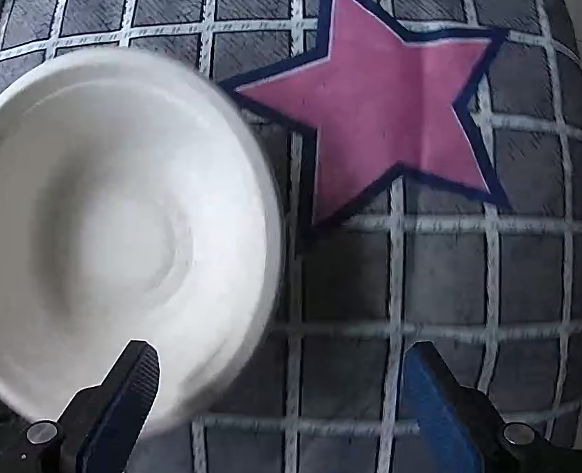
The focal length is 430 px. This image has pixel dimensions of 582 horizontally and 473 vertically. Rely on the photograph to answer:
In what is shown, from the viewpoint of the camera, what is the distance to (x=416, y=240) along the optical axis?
155 mm

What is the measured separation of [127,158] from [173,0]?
0.078 metres

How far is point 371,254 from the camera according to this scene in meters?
0.156

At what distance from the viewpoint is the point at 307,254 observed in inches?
6.16

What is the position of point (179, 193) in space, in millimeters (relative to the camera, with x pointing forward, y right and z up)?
(145, -39, 15)

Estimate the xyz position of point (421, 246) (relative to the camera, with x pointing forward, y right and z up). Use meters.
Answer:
(0.155, 0.049, -0.004)

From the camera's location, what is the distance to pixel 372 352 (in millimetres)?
155

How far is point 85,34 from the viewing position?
6.39 inches

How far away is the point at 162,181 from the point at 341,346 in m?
0.088

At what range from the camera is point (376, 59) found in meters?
0.158

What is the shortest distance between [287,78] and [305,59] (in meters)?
0.011

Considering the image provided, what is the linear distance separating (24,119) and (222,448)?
146 millimetres

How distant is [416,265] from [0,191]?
0.158 m

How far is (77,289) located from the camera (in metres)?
0.147

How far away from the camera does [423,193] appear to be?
0.155 meters

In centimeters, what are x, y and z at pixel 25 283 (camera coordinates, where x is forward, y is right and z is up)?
(13.9, -10.0, -1.8)

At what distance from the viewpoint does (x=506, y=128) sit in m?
0.151

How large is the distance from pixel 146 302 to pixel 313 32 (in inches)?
4.85
